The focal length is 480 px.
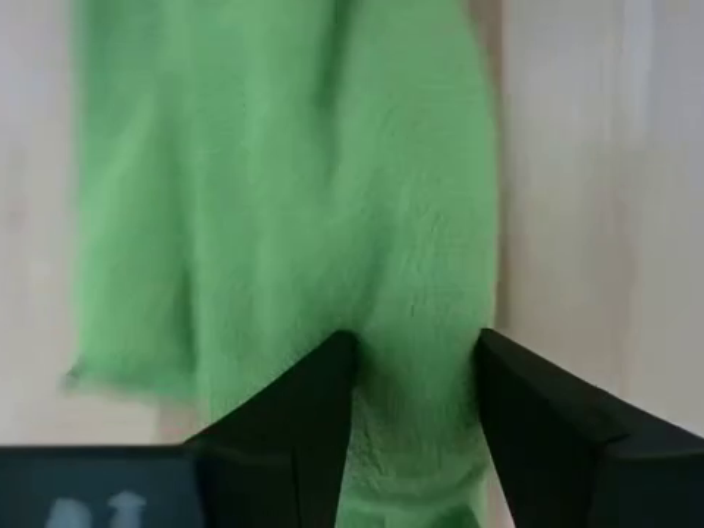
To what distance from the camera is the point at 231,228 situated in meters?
0.120

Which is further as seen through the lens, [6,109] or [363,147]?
[6,109]

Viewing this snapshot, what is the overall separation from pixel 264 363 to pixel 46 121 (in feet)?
0.356

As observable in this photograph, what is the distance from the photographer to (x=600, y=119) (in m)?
0.120

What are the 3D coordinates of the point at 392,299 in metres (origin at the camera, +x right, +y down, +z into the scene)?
(0.009, 0.008, 0.103)

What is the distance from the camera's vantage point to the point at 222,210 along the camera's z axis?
0.121 meters

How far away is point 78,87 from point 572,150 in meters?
0.145

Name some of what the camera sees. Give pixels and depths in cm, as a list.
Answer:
- green towel (418, 368): 10.1 cm

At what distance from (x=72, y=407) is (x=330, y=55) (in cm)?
13.8

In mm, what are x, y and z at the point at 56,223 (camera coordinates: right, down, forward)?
(-95, -13, 154)

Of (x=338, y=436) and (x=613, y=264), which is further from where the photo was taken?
(x=613, y=264)

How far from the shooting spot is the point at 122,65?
0.442 ft

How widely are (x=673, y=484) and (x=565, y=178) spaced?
0.306ft

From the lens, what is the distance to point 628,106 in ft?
0.389

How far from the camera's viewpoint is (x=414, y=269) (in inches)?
4.05

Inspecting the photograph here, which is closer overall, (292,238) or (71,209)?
(292,238)

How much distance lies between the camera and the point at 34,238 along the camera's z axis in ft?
0.511

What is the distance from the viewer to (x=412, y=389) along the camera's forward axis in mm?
101
